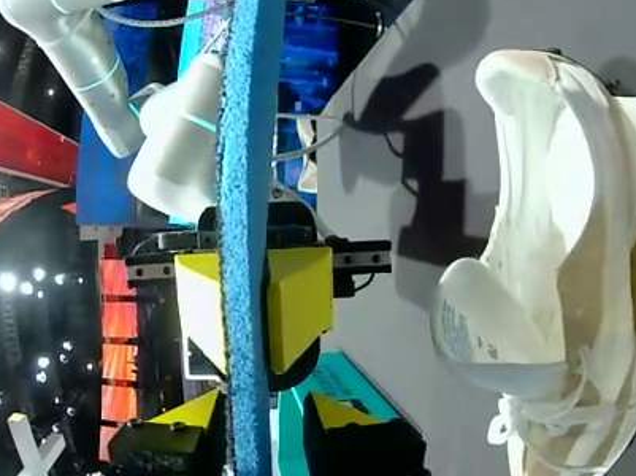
Q: The shoe at (562,289) nearer to the lens than the surface at (34,383)?
(A) No
(B) Yes
A: B
Q: From where this photo was taken, how far away is the surface at (427,327)?
(A) 0.403 m
(B) 0.833 m
A: A
Q: Give me the range from the camera to the surface at (67,59).
(A) 0.164 m
(B) 0.637 m
(C) 0.323 m
(D) 0.083 m
A: C
Q: Estimate the distance between the camera and the surface at (343,159).
(A) 0.283 m
(B) 0.176 m
(C) 0.457 m
(D) 0.736 m
A: D
Q: Which object lies further away from the lens, the surface at (18,399) or the surface at (298,107)?
(A) the surface at (298,107)
(B) the surface at (18,399)
A: B
Q: What depth would a depth sensor at the camera report for the surface at (375,210)?
(A) 0.577 m
(B) 1.171 m
A: A
